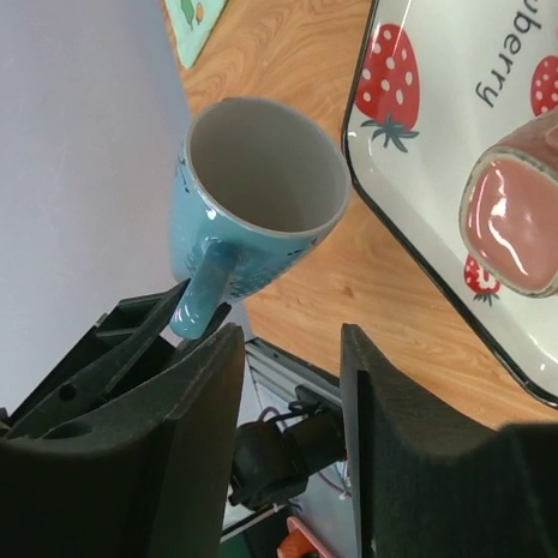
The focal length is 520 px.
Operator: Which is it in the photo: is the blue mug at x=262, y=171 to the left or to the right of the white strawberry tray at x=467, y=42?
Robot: left
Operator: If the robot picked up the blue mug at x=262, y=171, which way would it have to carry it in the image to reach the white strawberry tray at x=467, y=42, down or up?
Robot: up
